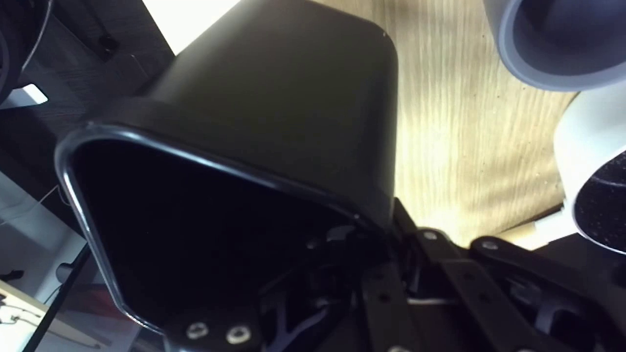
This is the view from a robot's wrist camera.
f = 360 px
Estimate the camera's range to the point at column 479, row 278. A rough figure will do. It's roughly 10 cm from the lens.
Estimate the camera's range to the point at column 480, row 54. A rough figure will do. It's roughly 27 cm from the lens.
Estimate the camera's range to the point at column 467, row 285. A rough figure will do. It's roughly 9 cm from the lens.
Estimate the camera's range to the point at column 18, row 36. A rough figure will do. It's roughly 81 cm from the lens.
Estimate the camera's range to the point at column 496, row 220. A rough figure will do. It's roughly 42 cm from the lens.
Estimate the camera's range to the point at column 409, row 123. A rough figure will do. It's roughly 34 cm from the lens.
